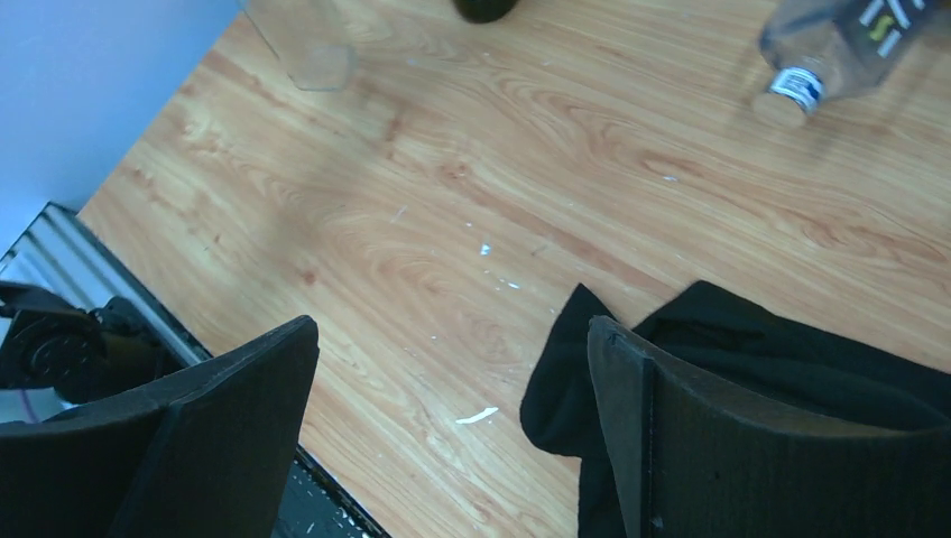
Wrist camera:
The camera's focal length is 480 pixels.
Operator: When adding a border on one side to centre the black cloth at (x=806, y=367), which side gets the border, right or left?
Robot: Right
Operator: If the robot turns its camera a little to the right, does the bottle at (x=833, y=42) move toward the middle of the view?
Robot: Yes
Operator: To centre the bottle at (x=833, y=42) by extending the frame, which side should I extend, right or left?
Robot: Right
